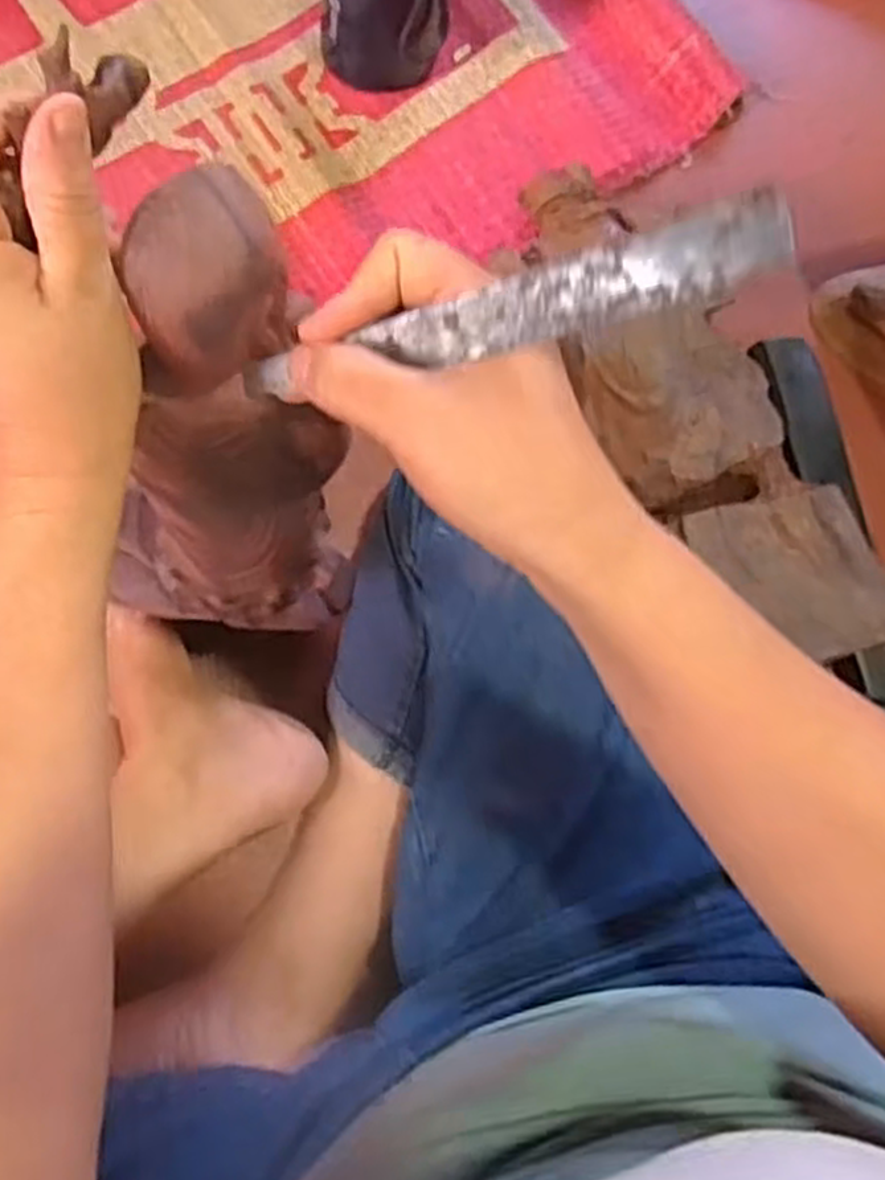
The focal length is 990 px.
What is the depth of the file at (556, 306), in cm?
29.5
